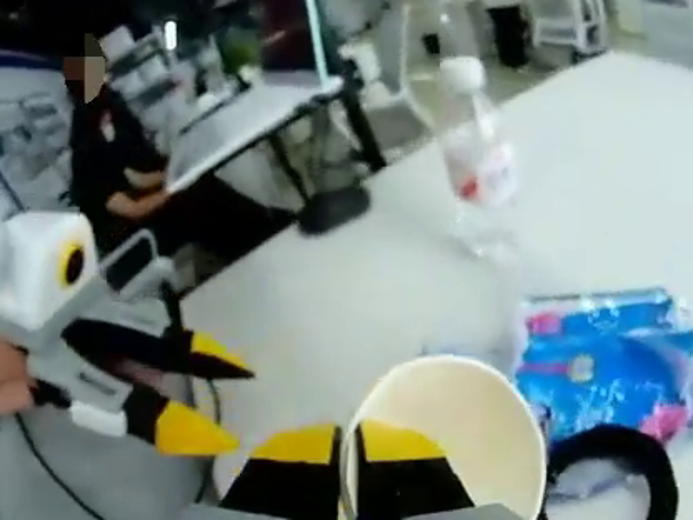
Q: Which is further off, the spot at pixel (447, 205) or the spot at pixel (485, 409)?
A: Seen from the camera, of the spot at pixel (447, 205) and the spot at pixel (485, 409) the further one is the spot at pixel (447, 205).
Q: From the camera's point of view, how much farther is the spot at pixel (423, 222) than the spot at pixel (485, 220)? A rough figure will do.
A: Taking the spot at pixel (485, 220) as the reference, the spot at pixel (423, 222) is farther away by 4 inches.
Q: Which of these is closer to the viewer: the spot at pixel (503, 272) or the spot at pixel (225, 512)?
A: In the depth comparison of the spot at pixel (503, 272) and the spot at pixel (225, 512), the closer one is the spot at pixel (225, 512).
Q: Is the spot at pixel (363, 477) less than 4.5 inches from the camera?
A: Yes.
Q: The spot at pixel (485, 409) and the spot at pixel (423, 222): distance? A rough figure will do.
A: Going straight from the spot at pixel (485, 409) to the spot at pixel (423, 222) covers 11 inches.
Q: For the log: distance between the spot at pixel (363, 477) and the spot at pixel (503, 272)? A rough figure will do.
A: Measured point to point, the spot at pixel (363, 477) and the spot at pixel (503, 272) are 10 inches apart.
